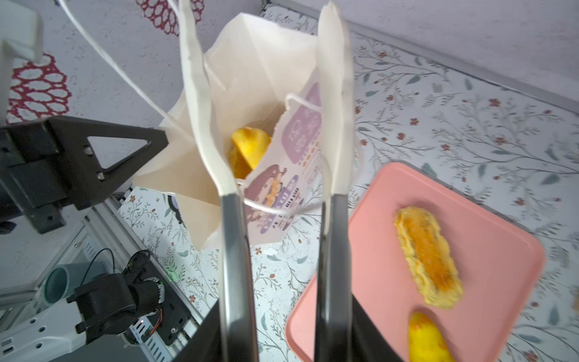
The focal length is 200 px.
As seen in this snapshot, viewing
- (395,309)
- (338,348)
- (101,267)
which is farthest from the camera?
(101,267)

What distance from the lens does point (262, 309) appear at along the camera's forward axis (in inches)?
15.57

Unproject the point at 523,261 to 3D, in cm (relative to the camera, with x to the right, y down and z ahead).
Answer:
(37.5, 12.8, 32.2)

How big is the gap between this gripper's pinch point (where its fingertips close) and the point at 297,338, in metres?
0.353

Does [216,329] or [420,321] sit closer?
[216,329]

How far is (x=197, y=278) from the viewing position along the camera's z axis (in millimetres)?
442

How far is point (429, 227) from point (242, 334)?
0.361m

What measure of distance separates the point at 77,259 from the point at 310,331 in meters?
0.615

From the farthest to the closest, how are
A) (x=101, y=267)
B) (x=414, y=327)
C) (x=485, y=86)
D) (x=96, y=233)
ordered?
1. (x=96, y=233)
2. (x=101, y=267)
3. (x=485, y=86)
4. (x=414, y=327)

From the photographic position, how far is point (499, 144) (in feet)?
1.227

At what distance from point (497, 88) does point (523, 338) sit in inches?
15.99

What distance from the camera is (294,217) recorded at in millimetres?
425

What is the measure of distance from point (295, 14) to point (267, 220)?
565 mm

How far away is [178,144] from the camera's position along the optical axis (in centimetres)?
22.9

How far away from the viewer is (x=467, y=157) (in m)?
0.381

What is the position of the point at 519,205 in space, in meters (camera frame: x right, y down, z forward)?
(0.395, 0.048, 0.344)

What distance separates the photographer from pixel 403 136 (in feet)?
1.369

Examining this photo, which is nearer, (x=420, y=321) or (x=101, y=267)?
(x=420, y=321)

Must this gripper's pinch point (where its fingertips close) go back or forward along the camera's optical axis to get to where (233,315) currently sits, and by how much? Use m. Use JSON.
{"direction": "back", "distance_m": 0.032}

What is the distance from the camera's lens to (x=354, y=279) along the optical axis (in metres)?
0.369

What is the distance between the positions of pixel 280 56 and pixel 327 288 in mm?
239

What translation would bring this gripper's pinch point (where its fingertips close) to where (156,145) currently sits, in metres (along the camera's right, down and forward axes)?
(-0.133, -0.079, 0.111)

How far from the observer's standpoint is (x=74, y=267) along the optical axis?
45.1 centimetres

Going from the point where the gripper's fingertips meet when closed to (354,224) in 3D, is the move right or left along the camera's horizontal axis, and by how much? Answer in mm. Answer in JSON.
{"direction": "right", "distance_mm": 131}

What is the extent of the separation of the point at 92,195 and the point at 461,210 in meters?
0.508

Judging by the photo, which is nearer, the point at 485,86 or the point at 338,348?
the point at 338,348

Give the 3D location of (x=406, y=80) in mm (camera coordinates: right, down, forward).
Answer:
(262, -196, 447)
